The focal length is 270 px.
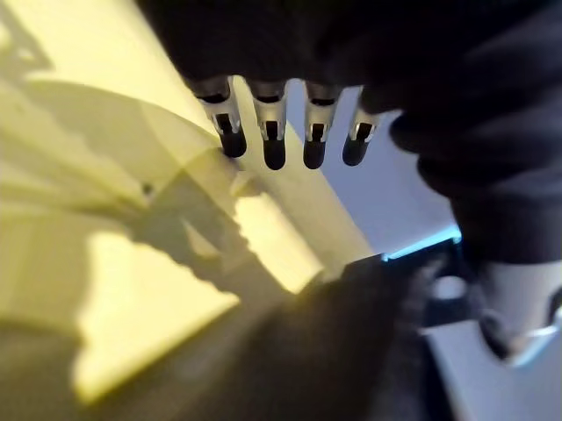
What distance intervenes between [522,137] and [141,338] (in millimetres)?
97

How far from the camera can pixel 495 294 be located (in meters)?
0.12

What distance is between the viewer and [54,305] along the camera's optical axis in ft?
0.18

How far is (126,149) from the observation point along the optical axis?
0.09m

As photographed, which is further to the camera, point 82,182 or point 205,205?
point 205,205

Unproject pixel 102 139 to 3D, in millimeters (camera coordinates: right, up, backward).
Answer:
(-55, 26, -81)

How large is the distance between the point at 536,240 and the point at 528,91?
0.06 metres

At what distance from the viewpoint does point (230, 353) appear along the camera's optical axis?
8.3 centimetres

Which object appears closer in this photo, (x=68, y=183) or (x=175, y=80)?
(x=68, y=183)

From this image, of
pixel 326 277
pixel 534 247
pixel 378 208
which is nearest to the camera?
pixel 534 247

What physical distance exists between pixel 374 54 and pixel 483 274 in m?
0.11

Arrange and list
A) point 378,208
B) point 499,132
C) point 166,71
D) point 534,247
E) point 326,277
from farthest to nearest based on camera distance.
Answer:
1. point 378,208
2. point 326,277
3. point 166,71
4. point 534,247
5. point 499,132

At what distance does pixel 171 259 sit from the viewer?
0.08m

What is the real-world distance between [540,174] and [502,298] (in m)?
0.07

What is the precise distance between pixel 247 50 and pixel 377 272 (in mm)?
98

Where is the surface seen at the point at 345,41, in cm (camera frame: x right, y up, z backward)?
(1.2, 3.8, -5.5)

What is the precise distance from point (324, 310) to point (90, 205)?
0.09m

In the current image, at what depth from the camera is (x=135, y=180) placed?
8.5 cm

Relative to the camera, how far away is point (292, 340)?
123mm

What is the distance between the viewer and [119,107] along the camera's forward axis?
93 millimetres

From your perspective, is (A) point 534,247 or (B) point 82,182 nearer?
(B) point 82,182

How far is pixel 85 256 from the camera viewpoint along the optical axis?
63 millimetres

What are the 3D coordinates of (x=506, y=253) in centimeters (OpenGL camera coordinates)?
(8.0, -0.9, -10.1)
